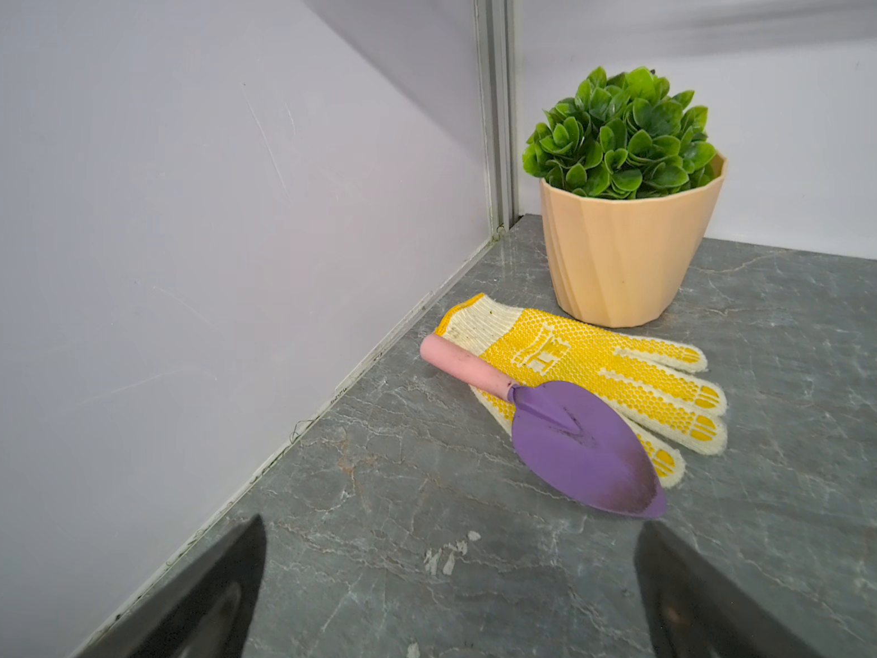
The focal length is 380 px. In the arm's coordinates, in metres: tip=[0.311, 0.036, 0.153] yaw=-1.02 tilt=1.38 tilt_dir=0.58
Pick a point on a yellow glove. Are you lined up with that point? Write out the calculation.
Yellow glove: at (612, 367)
Going straight down, the gripper lands: below the image
Error right in the image ≈ 0.127 m
Error up in the image ≈ 0.184 m
Image right, in the arm's axes = (cos(yaw), sin(yaw)) = (cos(-1.02), sin(-1.02)) = (0.523, -0.852)
Image up, in the arm's axes = (-sin(yaw), cos(yaw)) = (0.852, 0.523)
Move = error right · image right + error up · image up = 0.127 · (0.523, -0.852) + 0.184 · (0.852, 0.523) = (0.223, -0.012) m
New position = tip + move = (0.311, 0.036) + (0.223, -0.012) = (0.534, 0.024) m
Length of the move = √(0.223² + (-0.012)²) = 0.223 m
Lined up (within 0.02 m)? 0.223 ≥ 0.02, so no
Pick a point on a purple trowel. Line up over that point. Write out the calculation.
Purple trowel: at (583, 442)
Going straight down, the gripper lands: below the image
Error right in the image ≈ 0.080 m
Error up in the image ≈ 0.108 m
Image right, in the arm's axes = (cos(yaw), sin(yaw)) = (cos(-1.02), sin(-1.02)) = (0.523, -0.852)
Image up, in the arm's axes = (-sin(yaw), cos(yaw)) = (0.852, 0.523)
Move = error right · image right + error up · image up = 0.080 · (0.523, -0.852) + 0.108 · (0.852, 0.523) = (0.134, -0.012) m
New position = tip + move = (0.311, 0.036) + (0.134, -0.012) = (0.445, 0.024) m
Length of the move = √(0.134² + (-0.012)²) = 0.135 m
Lined up before moving (within 0.02 m)? 0.135 ≥ 0.02, so no
